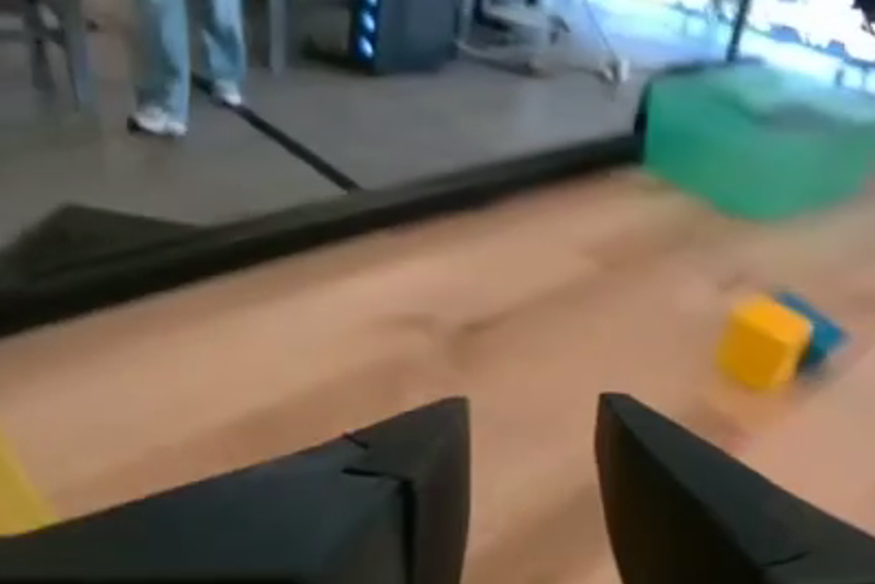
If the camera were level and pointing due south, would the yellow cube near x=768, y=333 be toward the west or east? West
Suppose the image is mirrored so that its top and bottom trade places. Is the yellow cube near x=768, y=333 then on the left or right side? Right
